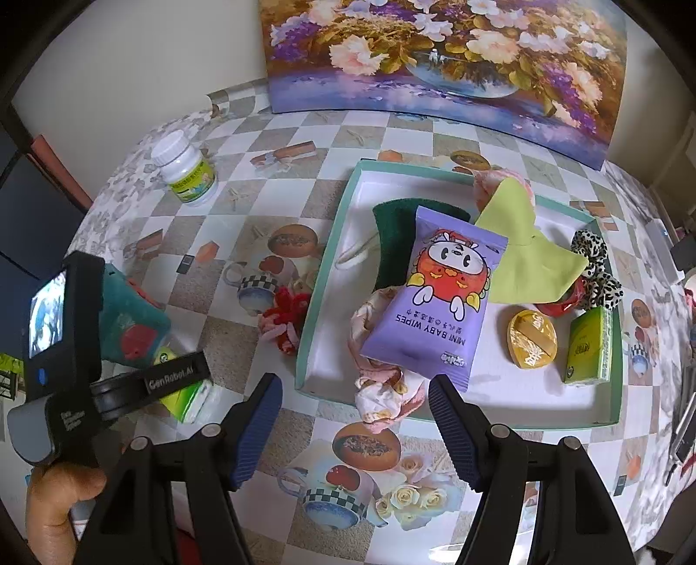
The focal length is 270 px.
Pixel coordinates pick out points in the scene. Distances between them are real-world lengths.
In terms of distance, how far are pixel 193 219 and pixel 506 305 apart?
0.37m

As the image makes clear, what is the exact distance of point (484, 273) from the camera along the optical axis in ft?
0.45

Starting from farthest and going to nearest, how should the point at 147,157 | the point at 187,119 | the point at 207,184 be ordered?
the point at 187,119 > the point at 147,157 > the point at 207,184

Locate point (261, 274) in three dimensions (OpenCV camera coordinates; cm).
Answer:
(-8.9, -3.0, 24.7)

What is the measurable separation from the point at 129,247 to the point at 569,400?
575 millimetres

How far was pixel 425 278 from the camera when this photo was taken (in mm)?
142

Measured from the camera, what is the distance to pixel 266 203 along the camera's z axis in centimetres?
28.1

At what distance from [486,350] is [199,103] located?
0.75 m

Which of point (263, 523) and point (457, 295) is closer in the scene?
point (457, 295)

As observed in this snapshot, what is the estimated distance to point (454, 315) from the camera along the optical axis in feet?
0.45

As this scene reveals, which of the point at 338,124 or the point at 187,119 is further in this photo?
the point at 187,119

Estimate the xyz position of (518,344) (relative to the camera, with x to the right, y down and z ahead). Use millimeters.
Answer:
(131, 31, 181)

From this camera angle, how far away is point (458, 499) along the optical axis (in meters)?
0.16

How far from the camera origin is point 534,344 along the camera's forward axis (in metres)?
0.18

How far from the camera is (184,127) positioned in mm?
417

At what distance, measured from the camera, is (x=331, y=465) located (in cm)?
18.2

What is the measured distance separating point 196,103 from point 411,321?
710 mm
